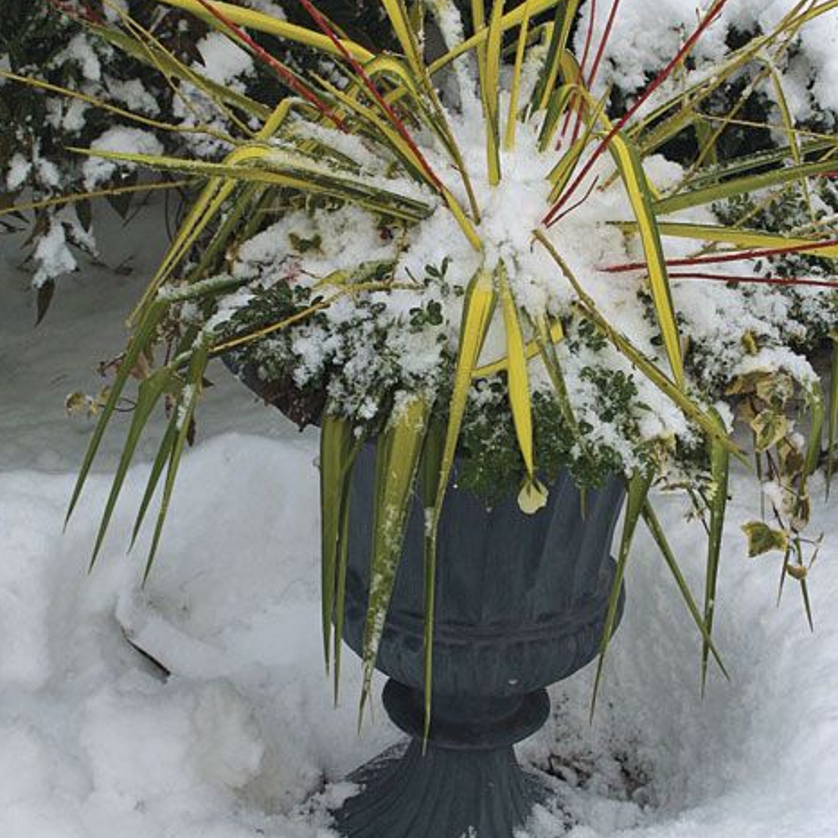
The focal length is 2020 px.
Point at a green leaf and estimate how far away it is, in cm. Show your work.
Pixel: (389, 522)
Edges: (360, 713), (410, 400)
Apparent span = sqrt((410 - 360)**2 + (713 - 400)**2) = 317 px
Real span ~ 33.1 cm
Distance = focal length * real span / apparent span = 2020 * 33.1 / 317 = 210.9 cm
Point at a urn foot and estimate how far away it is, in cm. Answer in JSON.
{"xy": [448, 781], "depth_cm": 252.5}
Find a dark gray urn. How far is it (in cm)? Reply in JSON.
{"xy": [473, 662], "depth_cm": 234.2}
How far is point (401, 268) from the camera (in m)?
2.22
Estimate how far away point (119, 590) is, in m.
2.72
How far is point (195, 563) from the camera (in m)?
2.87
